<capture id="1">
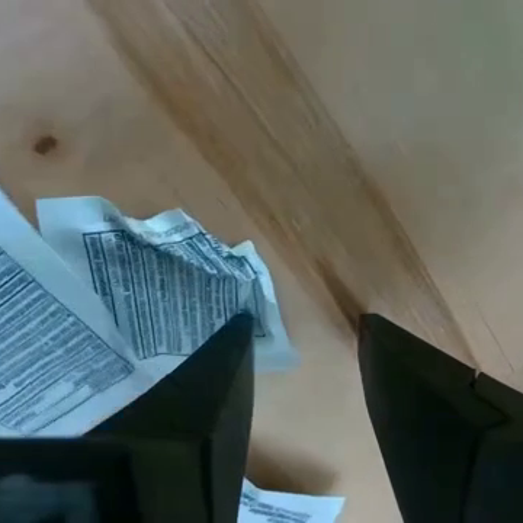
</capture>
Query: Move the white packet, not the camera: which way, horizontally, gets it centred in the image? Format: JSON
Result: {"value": "right"}
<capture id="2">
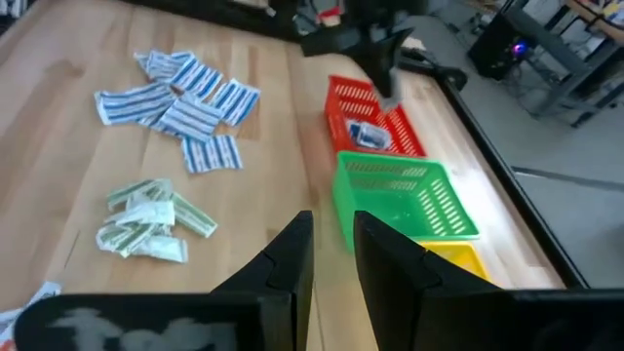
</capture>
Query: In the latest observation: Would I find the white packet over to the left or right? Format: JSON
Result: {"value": "left"}
